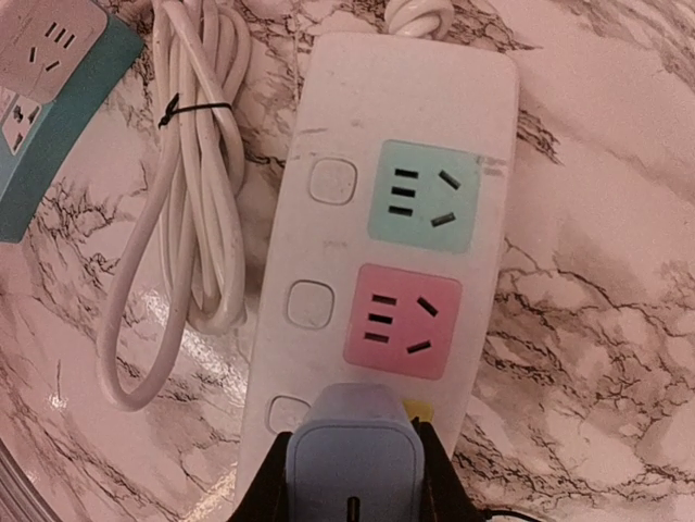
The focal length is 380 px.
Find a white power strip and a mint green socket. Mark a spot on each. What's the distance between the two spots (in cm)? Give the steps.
White power strip: pixel (380, 283), depth ≈ 12.0 cm
Mint green socket: pixel (428, 185), depth ≈ 11.7 cm
Gap in the image plane ≈ 3.5 cm
Depth gap = 12.0 - 11.7 = 0.3 cm
Distance = √(gap in the image plane² + depth gap²) = √(3.5² + 0.3²) = 3.5 cm
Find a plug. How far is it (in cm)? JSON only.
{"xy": [47, 35], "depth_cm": 11.3}
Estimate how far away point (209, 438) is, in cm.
16.1
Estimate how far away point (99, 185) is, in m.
0.175
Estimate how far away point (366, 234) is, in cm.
12.1
